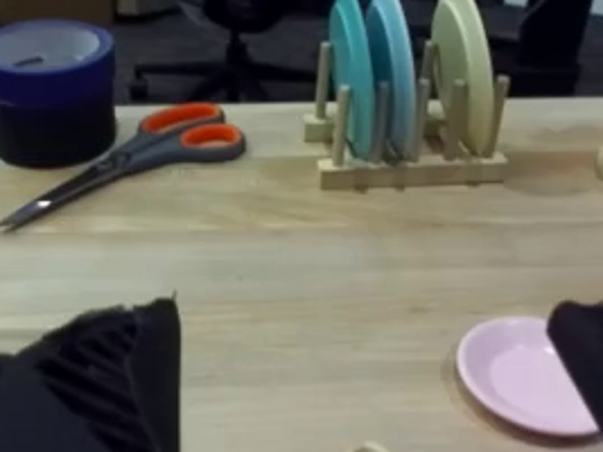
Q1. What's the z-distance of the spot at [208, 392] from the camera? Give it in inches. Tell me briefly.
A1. Estimated at 15.6 in.

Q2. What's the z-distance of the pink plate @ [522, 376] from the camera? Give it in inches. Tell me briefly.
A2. Estimated at 16.5 in.

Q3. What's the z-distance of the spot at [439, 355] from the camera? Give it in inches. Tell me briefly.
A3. Estimated at 17.0 in.

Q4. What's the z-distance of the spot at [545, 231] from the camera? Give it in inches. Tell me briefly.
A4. Estimated at 21.2 in.

